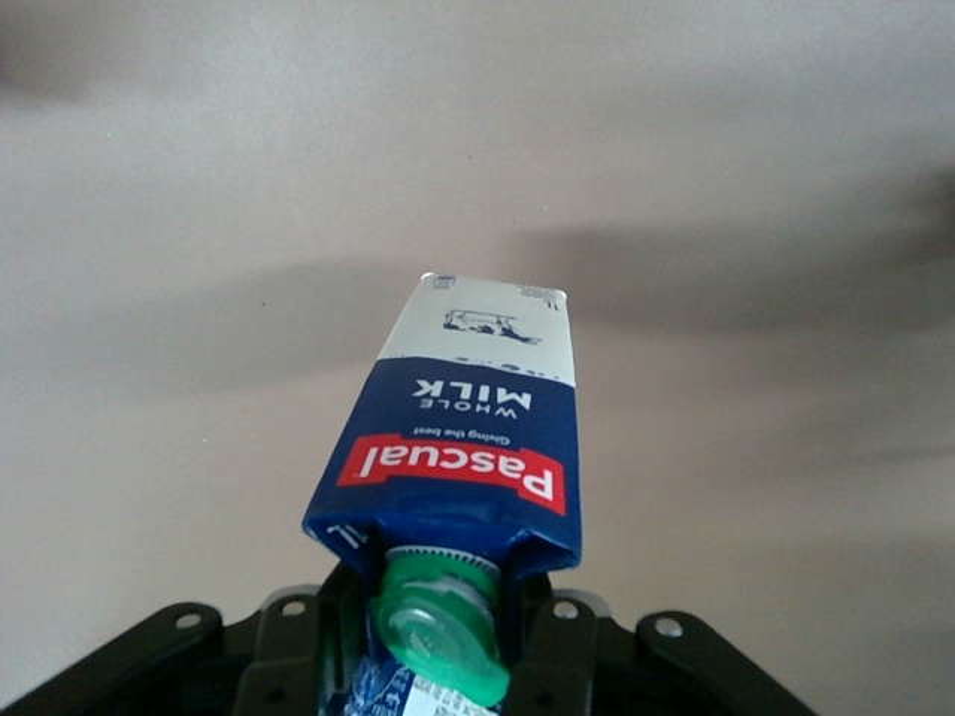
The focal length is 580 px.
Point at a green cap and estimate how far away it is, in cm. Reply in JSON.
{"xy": [437, 624], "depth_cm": 12.7}
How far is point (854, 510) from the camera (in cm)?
56.3
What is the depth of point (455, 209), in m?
0.441
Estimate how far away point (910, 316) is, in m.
0.473
